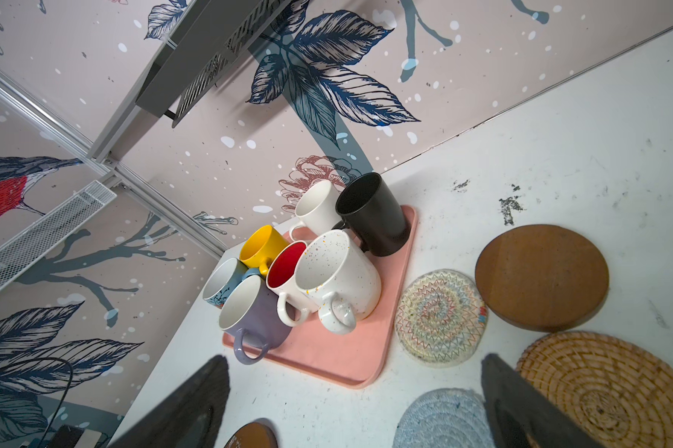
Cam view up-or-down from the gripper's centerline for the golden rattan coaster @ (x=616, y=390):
down
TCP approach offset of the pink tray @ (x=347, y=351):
161 millimetres
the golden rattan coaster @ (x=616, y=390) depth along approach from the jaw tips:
45 millimetres
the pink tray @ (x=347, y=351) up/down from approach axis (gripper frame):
201 millimetres down
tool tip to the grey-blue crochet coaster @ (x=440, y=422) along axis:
65 millimetres
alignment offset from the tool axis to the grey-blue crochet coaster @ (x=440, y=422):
78 millimetres to the right, 166 millimetres down
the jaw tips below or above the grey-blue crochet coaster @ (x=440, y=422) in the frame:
above
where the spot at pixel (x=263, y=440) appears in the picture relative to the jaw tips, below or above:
below
